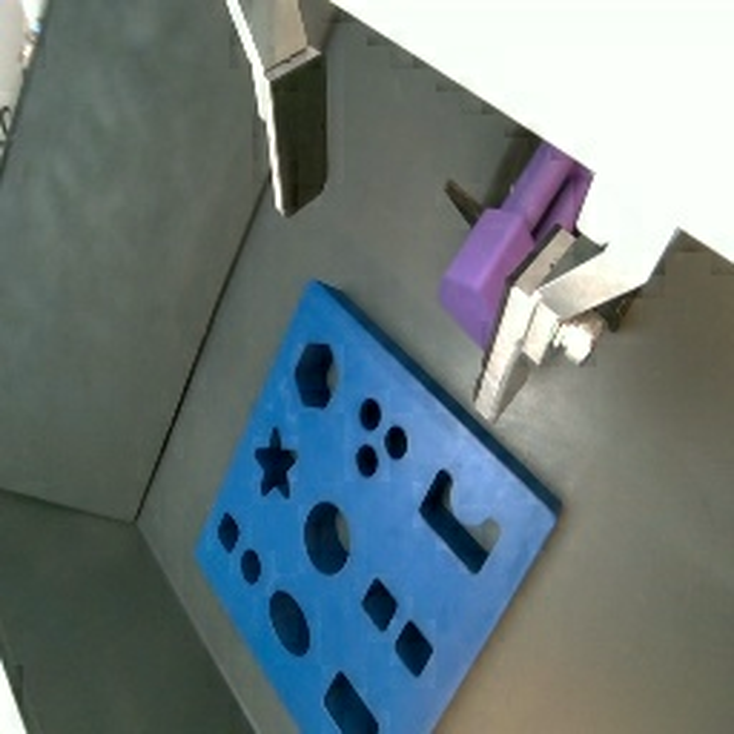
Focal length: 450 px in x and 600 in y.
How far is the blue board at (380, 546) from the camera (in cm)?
35.0
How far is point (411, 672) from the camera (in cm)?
31.6
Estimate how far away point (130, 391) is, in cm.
49.0
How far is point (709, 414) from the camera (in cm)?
28.2
